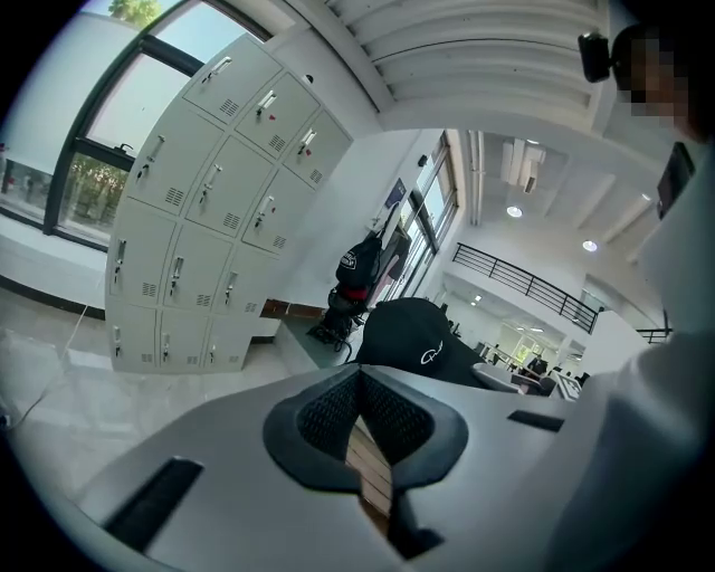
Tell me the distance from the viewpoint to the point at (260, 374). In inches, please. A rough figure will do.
I'd estimate 47 in.
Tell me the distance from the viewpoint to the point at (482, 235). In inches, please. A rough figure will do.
I'd estimate 241 in.
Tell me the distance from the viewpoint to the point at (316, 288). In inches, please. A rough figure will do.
I'd estimate 78 in.
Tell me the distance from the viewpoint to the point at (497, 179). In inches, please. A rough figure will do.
I'd estimate 158 in.
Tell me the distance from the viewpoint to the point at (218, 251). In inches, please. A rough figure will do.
I'd estimate 28 in.
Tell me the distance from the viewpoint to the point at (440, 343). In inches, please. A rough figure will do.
I'd estimate 9 in.
